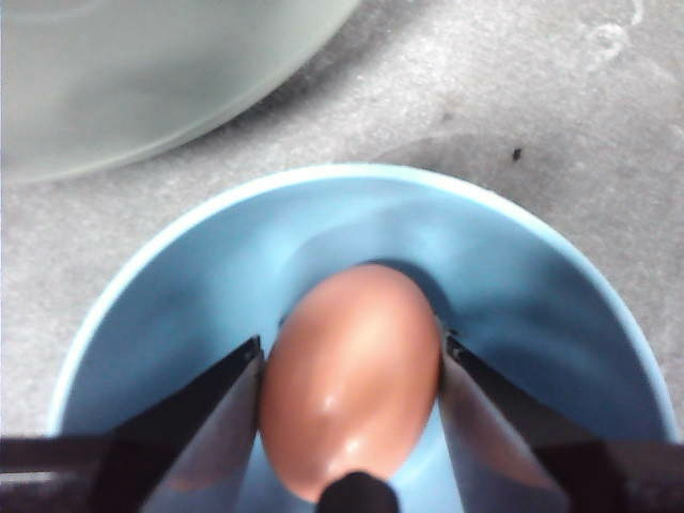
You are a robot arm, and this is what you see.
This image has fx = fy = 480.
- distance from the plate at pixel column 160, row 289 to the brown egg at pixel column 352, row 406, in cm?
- About 4.8cm.
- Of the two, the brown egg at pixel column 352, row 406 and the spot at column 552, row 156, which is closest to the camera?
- The brown egg at pixel column 352, row 406.
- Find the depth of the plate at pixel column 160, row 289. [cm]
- About 10.2cm.
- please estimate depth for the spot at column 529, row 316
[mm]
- About 115mm.
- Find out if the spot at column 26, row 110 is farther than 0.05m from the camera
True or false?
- True.
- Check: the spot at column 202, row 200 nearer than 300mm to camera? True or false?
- True.
